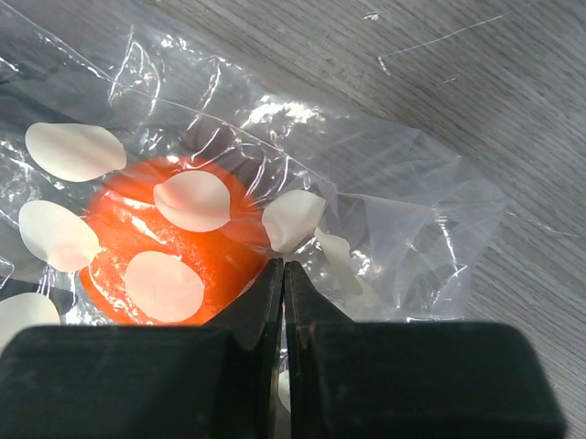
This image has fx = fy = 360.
From the viewpoint of this photo, the spot at (264, 69) is 15.0 cm away.
From the viewpoint of this photo, the spot at (254, 96) is 15.4 cm away.
From the viewpoint of this photo, the spot at (549, 206) is 15.0 cm away.
From the viewpoint of this photo, the spot at (296, 186) is 15.9 cm away.
From the viewpoint of this photo, the spot at (544, 118) is 13.8 cm away.
From the viewpoint of this photo, the spot at (228, 36) is 14.8 cm away.
The estimated depth of the spot at (433, 32) from the camera is 13.4 cm.
The vector from the spot at (433, 32) to the spot at (549, 206) has a length of 8.6 cm.
